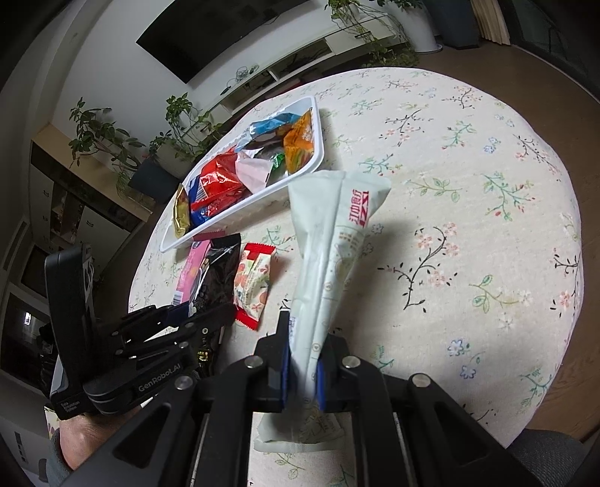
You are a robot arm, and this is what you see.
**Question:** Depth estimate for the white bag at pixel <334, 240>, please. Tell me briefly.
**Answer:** Roughly 3.9in from the viewpoint.

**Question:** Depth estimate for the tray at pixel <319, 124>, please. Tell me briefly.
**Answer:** Roughly 8.5in from the viewpoint.

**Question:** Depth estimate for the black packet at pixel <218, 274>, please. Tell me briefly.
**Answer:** Roughly 7.1in from the viewpoint.

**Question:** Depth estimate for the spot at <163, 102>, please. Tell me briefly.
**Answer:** Roughly 57.4in from the viewpoint.

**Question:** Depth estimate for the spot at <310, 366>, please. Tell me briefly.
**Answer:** Roughly 3.3in from the viewpoint.

